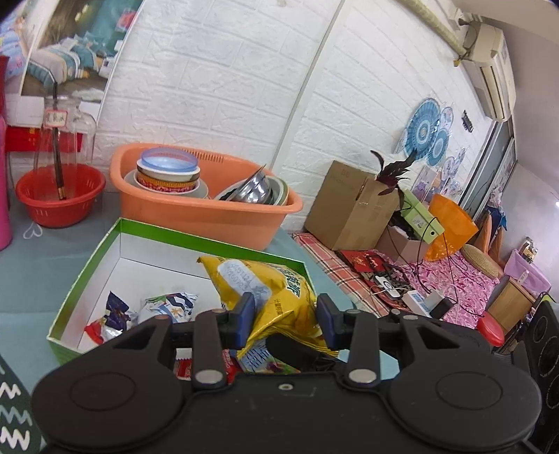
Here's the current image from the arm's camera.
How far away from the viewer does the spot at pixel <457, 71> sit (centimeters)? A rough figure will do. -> 84 cm
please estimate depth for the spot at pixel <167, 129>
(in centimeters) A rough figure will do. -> 47 cm
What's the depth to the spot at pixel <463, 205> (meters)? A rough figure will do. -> 1.79 m
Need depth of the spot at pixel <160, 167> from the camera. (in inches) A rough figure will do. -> 14 in
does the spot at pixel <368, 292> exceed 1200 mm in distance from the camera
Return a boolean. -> False
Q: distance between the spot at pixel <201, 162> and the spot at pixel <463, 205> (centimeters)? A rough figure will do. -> 209 cm
